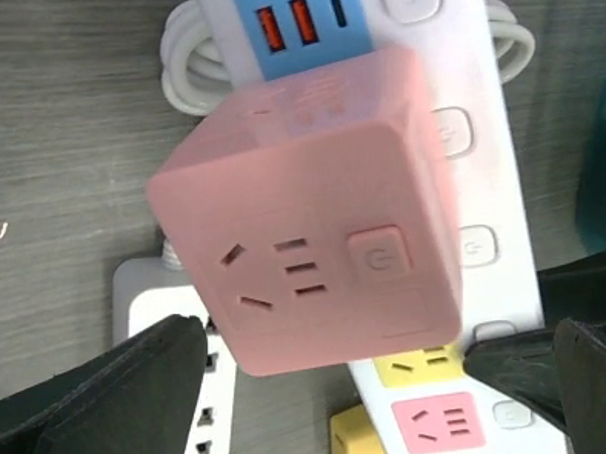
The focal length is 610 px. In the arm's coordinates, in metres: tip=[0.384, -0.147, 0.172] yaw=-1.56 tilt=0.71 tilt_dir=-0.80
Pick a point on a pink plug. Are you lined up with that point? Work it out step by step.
Pink plug: at (303, 206)
Where the gripper would land if lowered straight down: (378, 323)
Gap right in the picture ~ -0.019 m
Gap up in the picture ~ 0.034 m
Picture right, in the arm's axes = (cos(yaw), sin(yaw)) = (cos(-1.56), sin(-1.56)) = (0.011, -1.000)
Picture up, in the arm's axes = (-sin(yaw), cos(yaw)) = (1.000, 0.011)
Move = gap right * picture right + gap up * picture up = -0.019 * (0.011, -1.000) + 0.034 * (1.000, 0.011) = (0.034, 0.019) m
New position = tip + move = (0.384, -0.147) + (0.034, 0.019) = (0.418, -0.128) m
Distance to move = sqrt(0.034**2 + 0.019**2) = 0.039 m
Lined up (within 0.02 m)? 0.039 >= 0.02, so no
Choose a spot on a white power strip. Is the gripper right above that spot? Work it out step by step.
White power strip: at (153, 291)
Where the gripper would land if lowered straight down: (378, 323)
Gap right in the picture ~ -0.030 m
Gap up in the picture ~ -0.040 m (measured parallel to the ground, though from here the point appears above the landing spot)
Picture right, in the arm's axes = (cos(yaw), sin(yaw)) = (cos(-1.56), sin(-1.56)) = (0.011, -1.000)
Picture up, in the arm's axes = (-sin(yaw), cos(yaw)) = (1.000, 0.011)
Move = gap right * picture right + gap up * picture up = -0.030 * (0.011, -1.000) + (-0.040) * (1.000, 0.011) = (-0.040, 0.030) m
New position = tip + move = (0.384, -0.147) + (-0.040, 0.030) = (0.344, -0.117) m
Distance to move = sqrt((-0.040)**2 + 0.030**2) = 0.050 m
Lined up (within 0.02 m)? 0.050 >= 0.02, so no
